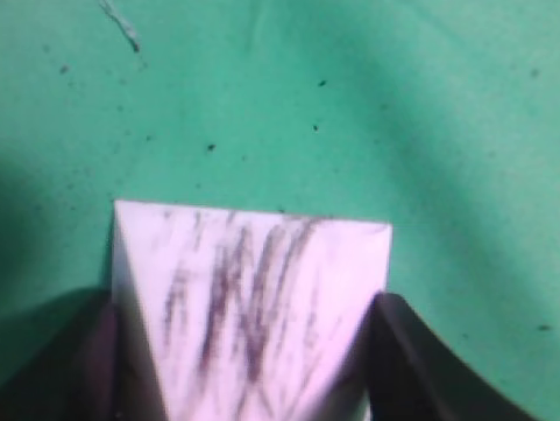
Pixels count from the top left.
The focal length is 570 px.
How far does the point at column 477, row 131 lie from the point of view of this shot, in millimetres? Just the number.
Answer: 118
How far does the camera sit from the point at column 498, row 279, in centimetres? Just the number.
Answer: 12.5
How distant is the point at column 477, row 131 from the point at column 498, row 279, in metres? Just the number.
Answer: 0.032
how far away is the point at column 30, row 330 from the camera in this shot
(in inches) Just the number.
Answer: 5.1
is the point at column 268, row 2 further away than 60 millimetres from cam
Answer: yes
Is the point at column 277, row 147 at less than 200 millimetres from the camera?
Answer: yes
